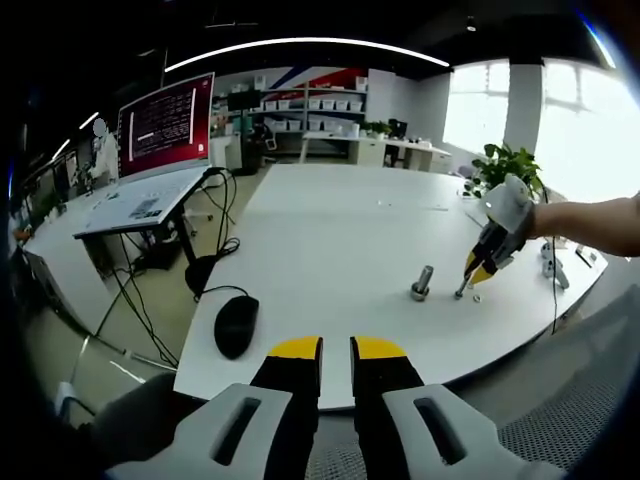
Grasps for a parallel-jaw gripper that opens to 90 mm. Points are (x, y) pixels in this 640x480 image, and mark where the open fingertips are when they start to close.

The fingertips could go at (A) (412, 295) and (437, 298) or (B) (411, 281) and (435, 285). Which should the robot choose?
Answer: B

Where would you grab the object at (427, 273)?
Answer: [[409, 278], [438, 286]]

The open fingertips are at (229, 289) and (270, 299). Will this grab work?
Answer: No

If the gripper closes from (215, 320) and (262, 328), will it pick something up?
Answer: Yes

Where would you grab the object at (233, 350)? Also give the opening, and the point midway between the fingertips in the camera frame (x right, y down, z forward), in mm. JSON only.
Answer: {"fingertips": [[210, 338], [262, 338]], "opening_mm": 85, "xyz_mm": [-143, 142, 268]}

